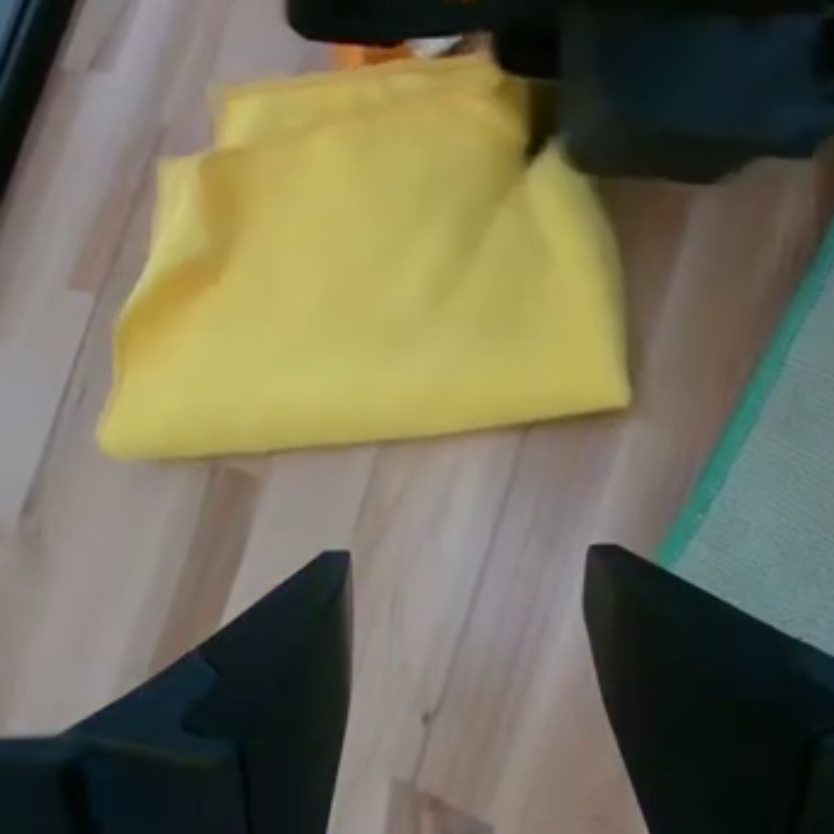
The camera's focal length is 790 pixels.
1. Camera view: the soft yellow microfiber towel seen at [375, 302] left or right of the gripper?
left
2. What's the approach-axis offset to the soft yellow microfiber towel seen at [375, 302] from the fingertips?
21.2 cm
